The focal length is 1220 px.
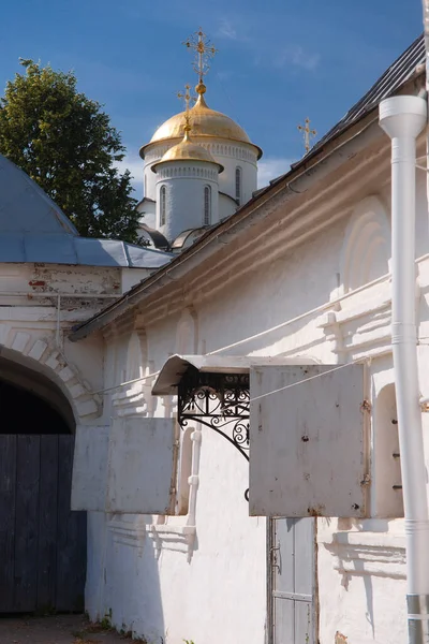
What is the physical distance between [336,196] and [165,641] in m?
5.09

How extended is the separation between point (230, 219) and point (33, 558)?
7.08 metres

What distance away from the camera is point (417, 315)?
6.26 m

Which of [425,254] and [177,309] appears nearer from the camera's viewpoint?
[425,254]

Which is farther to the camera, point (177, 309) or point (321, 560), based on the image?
point (177, 309)

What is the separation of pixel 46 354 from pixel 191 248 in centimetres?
509

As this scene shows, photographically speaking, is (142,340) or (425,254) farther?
(142,340)

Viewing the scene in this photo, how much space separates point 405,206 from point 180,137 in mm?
33593

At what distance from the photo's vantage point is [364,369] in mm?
6684

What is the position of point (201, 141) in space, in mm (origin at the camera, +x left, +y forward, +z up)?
(422, 38344, 5691)

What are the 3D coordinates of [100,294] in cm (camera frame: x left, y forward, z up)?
(130, 1388, 31)

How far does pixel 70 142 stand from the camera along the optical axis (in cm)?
2452

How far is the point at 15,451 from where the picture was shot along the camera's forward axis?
14000mm

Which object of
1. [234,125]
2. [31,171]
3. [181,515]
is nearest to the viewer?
[181,515]

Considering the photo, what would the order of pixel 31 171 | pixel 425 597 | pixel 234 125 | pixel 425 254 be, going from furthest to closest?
pixel 234 125
pixel 31 171
pixel 425 254
pixel 425 597

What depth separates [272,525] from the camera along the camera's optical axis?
27.6 ft

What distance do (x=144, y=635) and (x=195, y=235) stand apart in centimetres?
2229

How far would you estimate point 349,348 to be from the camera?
7191 millimetres

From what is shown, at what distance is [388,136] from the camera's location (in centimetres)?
588

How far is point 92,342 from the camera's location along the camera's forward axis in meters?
13.9

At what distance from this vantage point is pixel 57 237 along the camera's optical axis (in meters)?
14.6

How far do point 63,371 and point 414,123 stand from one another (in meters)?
8.64

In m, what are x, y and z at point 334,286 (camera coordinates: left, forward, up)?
(-0.73, 7.43, 0.22)
